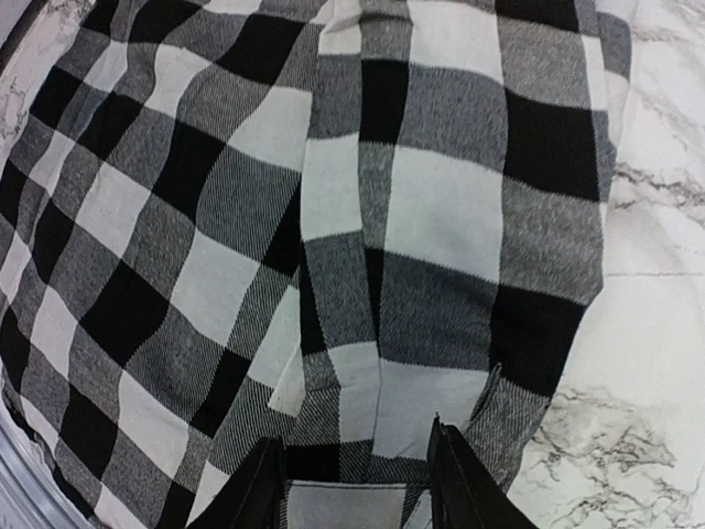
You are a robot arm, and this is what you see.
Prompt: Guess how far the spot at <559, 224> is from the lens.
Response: approx. 116mm

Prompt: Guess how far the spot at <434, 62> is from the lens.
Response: approx. 134mm

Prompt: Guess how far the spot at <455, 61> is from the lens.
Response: approx. 132mm

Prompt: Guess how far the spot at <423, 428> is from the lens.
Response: approx. 122mm

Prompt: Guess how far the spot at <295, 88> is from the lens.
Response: approx. 156mm

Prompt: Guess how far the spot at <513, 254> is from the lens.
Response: approx. 117mm

